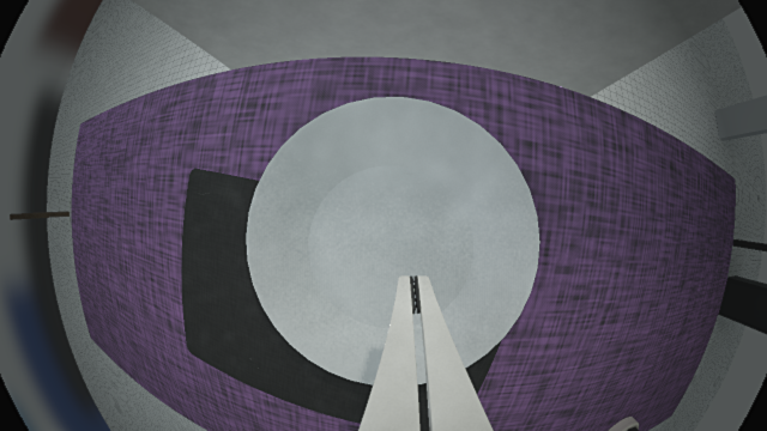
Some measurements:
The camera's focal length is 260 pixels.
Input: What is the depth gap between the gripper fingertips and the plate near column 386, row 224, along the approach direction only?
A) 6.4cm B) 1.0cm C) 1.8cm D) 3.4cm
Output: A
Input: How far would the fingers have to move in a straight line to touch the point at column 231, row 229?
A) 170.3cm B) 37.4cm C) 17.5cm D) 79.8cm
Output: C
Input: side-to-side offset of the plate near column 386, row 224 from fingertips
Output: 1.4cm left
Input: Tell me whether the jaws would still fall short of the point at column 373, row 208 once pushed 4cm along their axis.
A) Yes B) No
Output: A
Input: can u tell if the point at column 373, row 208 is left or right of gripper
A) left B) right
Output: A
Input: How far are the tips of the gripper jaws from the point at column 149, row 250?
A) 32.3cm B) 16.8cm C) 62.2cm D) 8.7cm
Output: A
